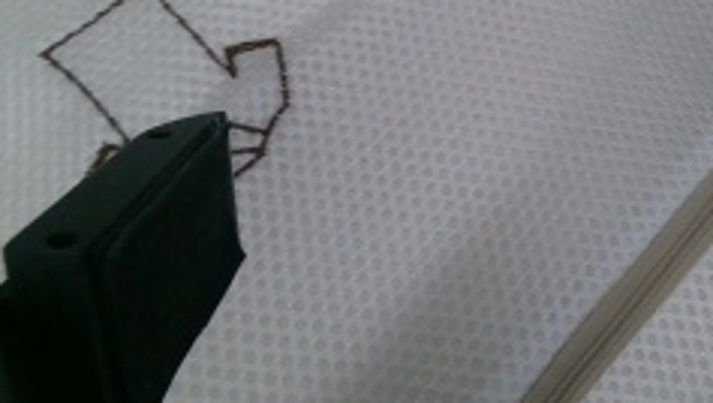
Input: If I'm looking through this camera, how far away is pixel column 182, row 13, in cm? Round it. Just the number.
Output: 19
Input: Can you estimate how far the zipper at pixel column 612, row 329 is from pixel column 182, row 13, in cm? Round it. Just the number.
Output: 15
Input: Could you estimate how far pixel column 401, row 335 is from the camera, in cm? Round it. Just the number.
Output: 16
Input: closer to camera: pixel column 549, row 13 or the zipper at pixel column 612, row 329?
Output: zipper at pixel column 612, row 329
Input: Find the depth of pixel column 227, row 148. Give it in cm. Round it. Just the number.
Output: 10
Input: Tell me the distance from the viewpoint to pixel column 552, row 28. Give it in cm. Round it. Just the number.
Output: 19
Input: Pixel column 401, row 335 is how far from pixel column 552, row 28, in cm? Round it. Just the number.
Output: 10
Input: How far do you reckon pixel column 612, row 326 is from pixel column 305, row 100, in cm? Round it. Just the number.
Output: 10
